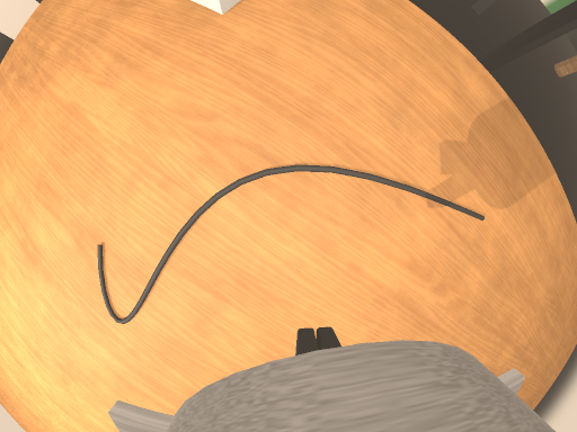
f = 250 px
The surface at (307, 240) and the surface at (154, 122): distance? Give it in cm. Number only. 15.9
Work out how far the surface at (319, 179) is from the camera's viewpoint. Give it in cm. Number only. 18.7
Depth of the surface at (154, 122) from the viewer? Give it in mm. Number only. 176
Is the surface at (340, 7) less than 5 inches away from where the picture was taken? no
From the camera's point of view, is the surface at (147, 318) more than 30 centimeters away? no
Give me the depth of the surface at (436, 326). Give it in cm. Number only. 20.4
